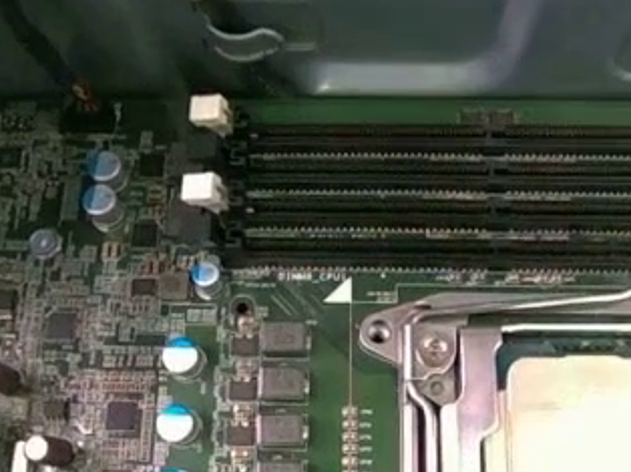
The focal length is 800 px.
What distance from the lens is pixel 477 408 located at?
17.3cm

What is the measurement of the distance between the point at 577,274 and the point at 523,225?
1.7 centimetres

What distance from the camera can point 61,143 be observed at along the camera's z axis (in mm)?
206

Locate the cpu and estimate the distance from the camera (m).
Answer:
(599, 456), 0.167 m

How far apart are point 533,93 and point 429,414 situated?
0.292 ft

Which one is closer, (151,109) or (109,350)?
(109,350)

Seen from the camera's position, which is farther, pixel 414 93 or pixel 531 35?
pixel 414 93

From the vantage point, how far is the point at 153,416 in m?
0.180

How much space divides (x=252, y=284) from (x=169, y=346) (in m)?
0.025

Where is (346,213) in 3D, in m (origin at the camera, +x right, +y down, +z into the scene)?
(0.008, -0.005, 0.194)

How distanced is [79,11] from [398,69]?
0.078m

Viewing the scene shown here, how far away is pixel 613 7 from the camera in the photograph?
17.5 cm

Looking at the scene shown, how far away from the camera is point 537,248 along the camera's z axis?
19.0cm

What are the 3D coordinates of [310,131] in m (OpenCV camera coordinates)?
(-0.001, -0.026, 0.202)

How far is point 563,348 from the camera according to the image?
179 mm

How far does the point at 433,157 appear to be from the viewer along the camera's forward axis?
0.198 m

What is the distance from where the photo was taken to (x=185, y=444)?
177mm
